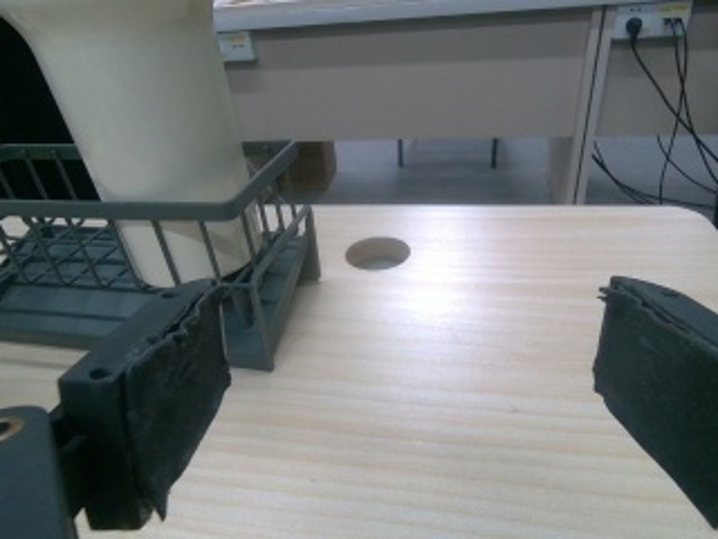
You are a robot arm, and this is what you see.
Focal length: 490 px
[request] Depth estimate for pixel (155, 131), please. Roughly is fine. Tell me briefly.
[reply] Seen from the camera, pixel (155, 131) lies at a depth of 9 in.
